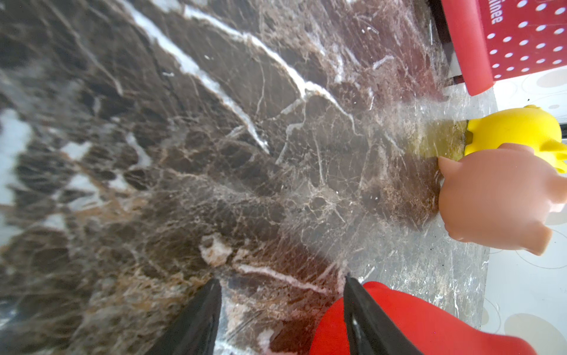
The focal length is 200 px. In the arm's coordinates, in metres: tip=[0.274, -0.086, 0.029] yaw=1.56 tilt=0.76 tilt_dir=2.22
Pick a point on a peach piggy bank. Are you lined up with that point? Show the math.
Peach piggy bank: at (503, 189)
Spot straight below the gripper: (257, 271)
Gap right in the picture ≈ 0.264 m
Gap up in the picture ≈ 0.033 m
Picture right, in the arm's axes = (cos(yaw), sin(yaw)) = (cos(1.56), sin(1.56)) = (0.011, 1.000)
Picture up, in the arm's axes = (-sin(yaw), cos(yaw)) = (-1.000, 0.011)
Move = gap right * picture right + gap up * picture up = 0.264 * (0.011, 1.000) + 0.033 * (-1.000, 0.011) = (-0.030, 0.264) m
Target = tip + move = (0.274, -0.086) + (-0.030, 0.264) = (0.244, 0.178) m
Distance to move = sqrt((-0.030)^2 + 0.264^2) = 0.266 m
Lined up (within 0.02 m)? 0.266 >= 0.02, so no
